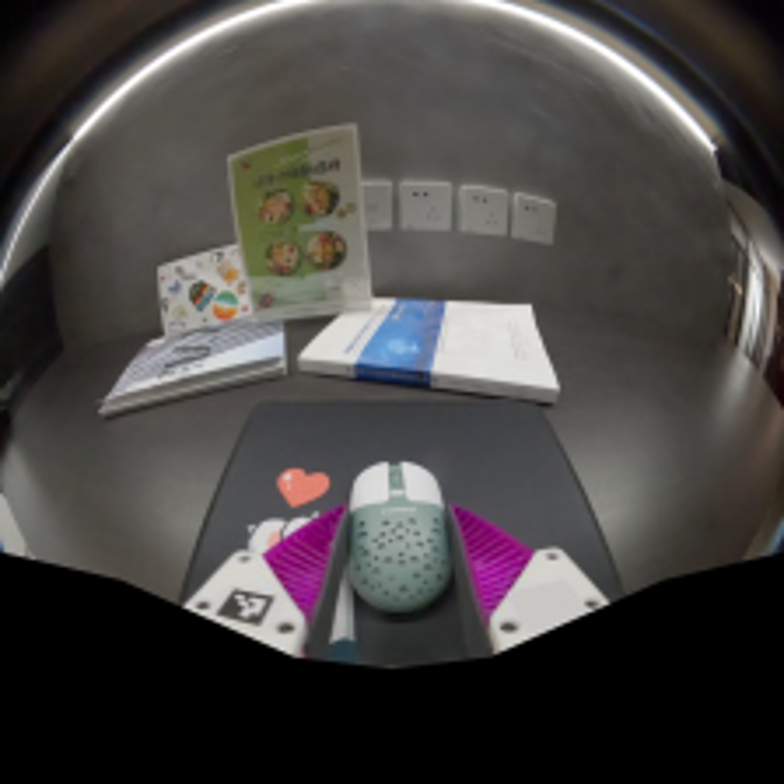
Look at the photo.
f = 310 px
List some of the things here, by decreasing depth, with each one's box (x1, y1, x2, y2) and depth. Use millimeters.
white patterned card: [158, 245, 252, 336], 460 mm
white wall socket: [458, 186, 511, 234], 434 mm
white wall socket: [511, 192, 556, 245], 433 mm
white wall socket: [399, 182, 452, 231], 431 mm
white wall socket: [364, 182, 392, 231], 419 mm
stacked notebook: [98, 322, 287, 416], 371 mm
white blue book: [298, 298, 560, 402], 356 mm
black mouse pad: [182, 402, 620, 665], 229 mm

